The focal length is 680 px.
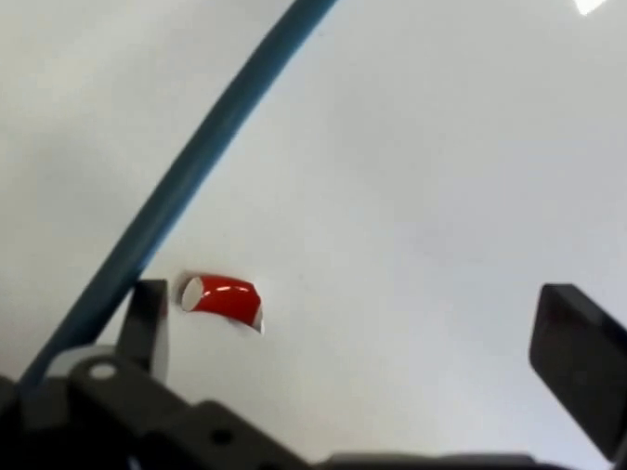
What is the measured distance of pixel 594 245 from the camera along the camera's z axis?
33.5 cm

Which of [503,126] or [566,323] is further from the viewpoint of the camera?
[503,126]

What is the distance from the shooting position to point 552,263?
332 millimetres

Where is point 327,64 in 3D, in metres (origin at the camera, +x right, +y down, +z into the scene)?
(0.005, -0.062, 0.249)

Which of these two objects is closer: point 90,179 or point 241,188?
point 90,179

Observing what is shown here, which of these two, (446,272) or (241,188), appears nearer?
(241,188)

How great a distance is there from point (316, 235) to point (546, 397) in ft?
0.57

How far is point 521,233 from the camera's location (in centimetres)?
31.8

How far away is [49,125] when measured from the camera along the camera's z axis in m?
0.22

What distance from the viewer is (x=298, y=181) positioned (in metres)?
0.27

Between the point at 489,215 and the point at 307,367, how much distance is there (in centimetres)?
10.4

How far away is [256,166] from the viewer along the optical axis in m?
0.26

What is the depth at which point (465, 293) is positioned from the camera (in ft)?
1.06

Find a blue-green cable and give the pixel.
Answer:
[224,117]

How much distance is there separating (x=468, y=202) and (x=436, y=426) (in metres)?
0.13

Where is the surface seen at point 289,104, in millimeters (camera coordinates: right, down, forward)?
(-9, -48, 251)

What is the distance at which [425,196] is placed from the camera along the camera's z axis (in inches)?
11.46

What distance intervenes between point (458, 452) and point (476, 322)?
3.31 inches
